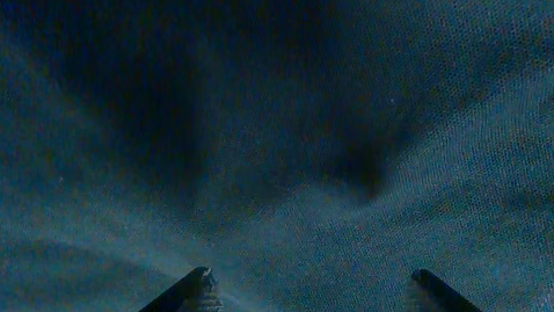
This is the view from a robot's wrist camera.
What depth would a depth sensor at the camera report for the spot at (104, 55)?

The distance between the lens and the spot at (104, 55) is 12.3 cm.

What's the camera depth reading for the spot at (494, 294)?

Seen from the camera, the spot at (494, 294) lies at a depth of 12.3 cm.

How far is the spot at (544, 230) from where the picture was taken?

The spot at (544, 230) appears at a camera distance of 10.9 cm.

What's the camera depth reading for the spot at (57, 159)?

The camera is separated from the spot at (57, 159) by 14.4 cm.

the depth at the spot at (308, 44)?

The spot at (308, 44) appears at a camera distance of 10.6 cm.

